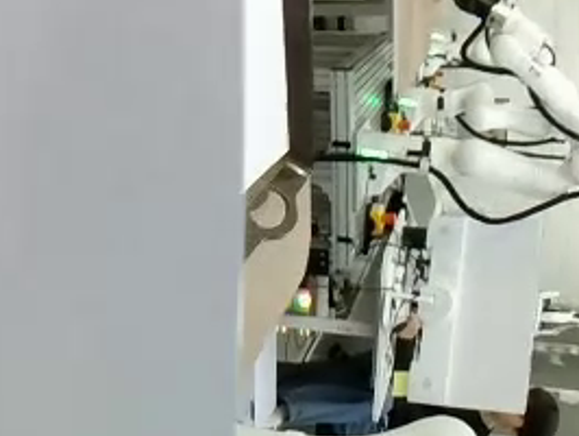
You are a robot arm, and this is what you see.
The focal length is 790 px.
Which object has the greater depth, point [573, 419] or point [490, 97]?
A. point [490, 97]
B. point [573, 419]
B
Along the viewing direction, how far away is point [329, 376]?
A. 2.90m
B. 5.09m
A
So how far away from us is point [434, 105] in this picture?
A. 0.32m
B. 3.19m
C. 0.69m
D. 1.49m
B
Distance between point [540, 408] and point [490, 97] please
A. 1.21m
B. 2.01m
A
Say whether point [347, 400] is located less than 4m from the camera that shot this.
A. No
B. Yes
B
